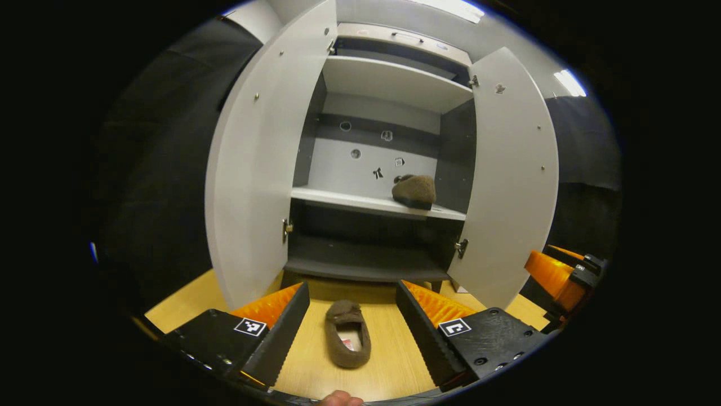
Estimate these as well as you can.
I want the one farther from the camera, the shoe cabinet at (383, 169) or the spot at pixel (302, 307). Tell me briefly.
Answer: The shoe cabinet at (383, 169) is further.
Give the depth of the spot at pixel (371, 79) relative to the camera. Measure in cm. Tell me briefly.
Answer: 44.8 centimeters, roughly.
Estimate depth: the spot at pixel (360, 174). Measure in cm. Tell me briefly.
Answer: Depth: 66.8 centimeters.
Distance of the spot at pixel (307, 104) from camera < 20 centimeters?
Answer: No
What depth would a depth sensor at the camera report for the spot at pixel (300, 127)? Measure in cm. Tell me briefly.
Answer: I'd estimate 37.3 centimeters.
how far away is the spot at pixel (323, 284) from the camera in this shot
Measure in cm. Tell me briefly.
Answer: About 46.2 centimeters.
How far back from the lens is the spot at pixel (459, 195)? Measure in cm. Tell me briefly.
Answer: The depth is 48.2 centimeters.
